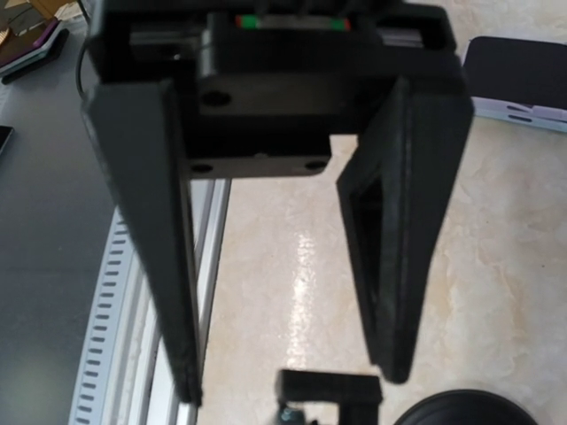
What's the distance from my viewpoint to the spot at pixel (14, 337)?
=> 441 millimeters
How far is the spot at pixel (61, 19) located from the spot at pixel (262, 31)?
=> 764 millimeters
For this image, determine the depth of the spot at pixel (234, 119).
=> 126 millimeters
Which one is less deep in the scene, the spot at pixel (61, 19) or the spot at pixel (169, 271)?
=> the spot at pixel (169, 271)
whether the spot at pixel (262, 31) is farther from the viewer than the spot at pixel (355, 337)
=> nope
